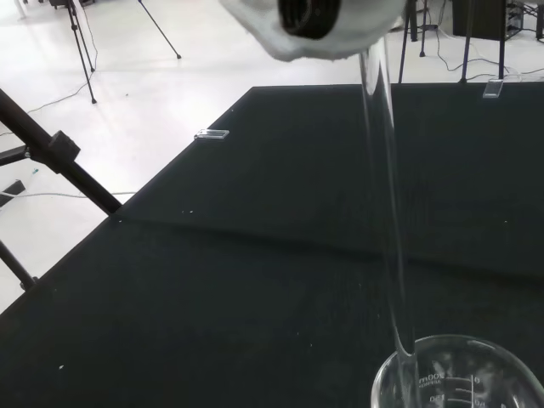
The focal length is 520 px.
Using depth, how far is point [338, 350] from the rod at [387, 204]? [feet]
0.5
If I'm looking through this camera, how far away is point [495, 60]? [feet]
7.9
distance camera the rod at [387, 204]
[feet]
1.5
